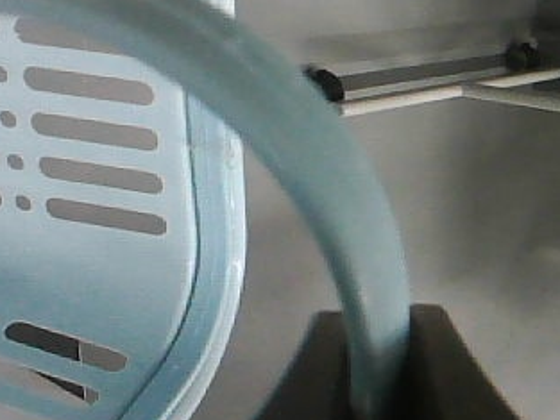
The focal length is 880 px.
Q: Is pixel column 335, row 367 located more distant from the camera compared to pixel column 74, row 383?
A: no
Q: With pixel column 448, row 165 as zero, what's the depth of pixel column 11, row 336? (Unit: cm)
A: -130.2 centimeters
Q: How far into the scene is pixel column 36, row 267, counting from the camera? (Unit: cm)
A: 33.3 centimeters
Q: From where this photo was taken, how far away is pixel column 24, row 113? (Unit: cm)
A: 31.0 centimeters
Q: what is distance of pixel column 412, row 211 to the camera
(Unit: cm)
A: 158.2 centimeters
